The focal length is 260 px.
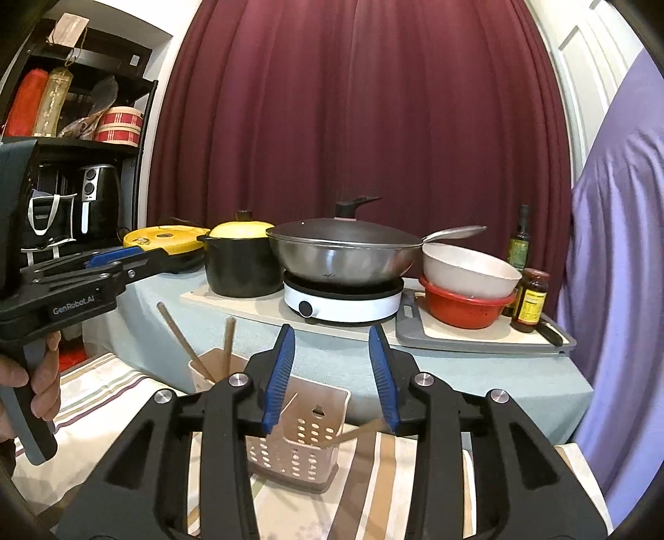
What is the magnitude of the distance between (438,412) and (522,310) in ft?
1.694

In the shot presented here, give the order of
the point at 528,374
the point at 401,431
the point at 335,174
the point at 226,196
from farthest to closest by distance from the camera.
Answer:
the point at 226,196, the point at 335,174, the point at 528,374, the point at 401,431

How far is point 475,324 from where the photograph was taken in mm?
437

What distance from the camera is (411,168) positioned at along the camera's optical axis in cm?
79.5

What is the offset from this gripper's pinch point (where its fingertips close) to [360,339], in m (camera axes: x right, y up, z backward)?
(0.050, -0.094, -0.324)

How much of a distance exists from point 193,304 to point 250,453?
15.47 inches

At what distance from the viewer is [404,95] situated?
2.338ft

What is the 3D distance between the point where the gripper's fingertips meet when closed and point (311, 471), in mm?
219

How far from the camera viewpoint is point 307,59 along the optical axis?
767 millimetres

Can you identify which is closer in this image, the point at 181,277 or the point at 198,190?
the point at 181,277

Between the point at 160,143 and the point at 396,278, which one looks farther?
the point at 160,143

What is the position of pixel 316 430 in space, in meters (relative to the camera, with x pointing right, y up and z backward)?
(-0.020, -0.204, -0.274)

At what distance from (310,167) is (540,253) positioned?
838 millimetres

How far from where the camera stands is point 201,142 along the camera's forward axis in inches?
37.43

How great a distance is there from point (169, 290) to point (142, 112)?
92.3cm

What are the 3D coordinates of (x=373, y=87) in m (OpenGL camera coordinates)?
(0.145, 0.633, -0.729)

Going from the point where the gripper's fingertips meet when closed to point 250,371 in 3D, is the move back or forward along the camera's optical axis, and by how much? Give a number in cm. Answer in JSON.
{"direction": "back", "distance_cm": 4.3}

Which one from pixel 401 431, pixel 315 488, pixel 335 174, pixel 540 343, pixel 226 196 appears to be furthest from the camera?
pixel 226 196

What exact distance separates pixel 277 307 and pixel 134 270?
1.418 feet

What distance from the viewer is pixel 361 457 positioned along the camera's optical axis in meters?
0.296

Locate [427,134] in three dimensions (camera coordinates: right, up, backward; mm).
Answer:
(330, 460, -753)

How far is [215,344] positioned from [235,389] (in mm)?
443

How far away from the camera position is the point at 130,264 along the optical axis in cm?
13.0

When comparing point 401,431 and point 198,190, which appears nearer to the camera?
point 401,431

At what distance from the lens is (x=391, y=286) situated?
49.4cm

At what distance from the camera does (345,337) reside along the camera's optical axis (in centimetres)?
45.8

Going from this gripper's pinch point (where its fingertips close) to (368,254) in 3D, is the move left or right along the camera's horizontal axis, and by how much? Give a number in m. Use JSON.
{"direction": "right", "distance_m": 0.057}
